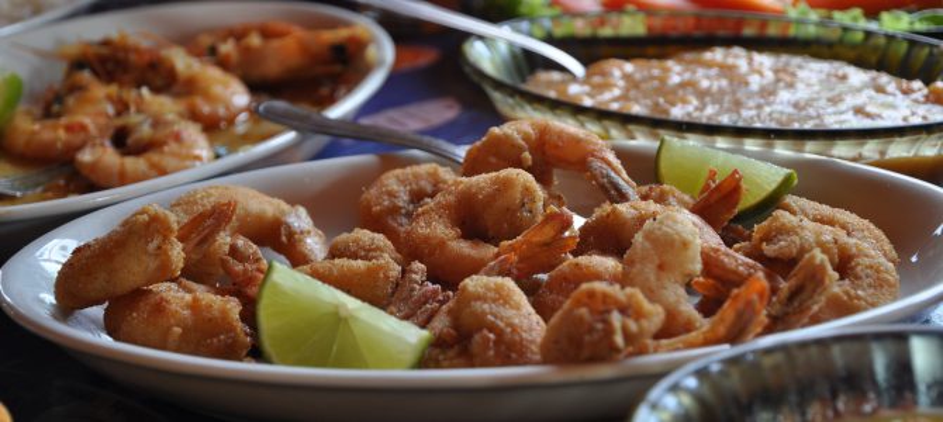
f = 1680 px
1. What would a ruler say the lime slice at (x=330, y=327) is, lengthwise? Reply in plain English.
The longest side of the lime slice at (x=330, y=327) is approximately 51 mm.
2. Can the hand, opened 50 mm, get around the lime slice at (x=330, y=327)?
Yes
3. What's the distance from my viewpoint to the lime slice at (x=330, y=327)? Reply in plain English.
The z-distance from the camera to the lime slice at (x=330, y=327) is 495 mm.
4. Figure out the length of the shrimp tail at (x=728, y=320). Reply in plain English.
Tip to tip, the shrimp tail at (x=728, y=320) measures about 36 mm.
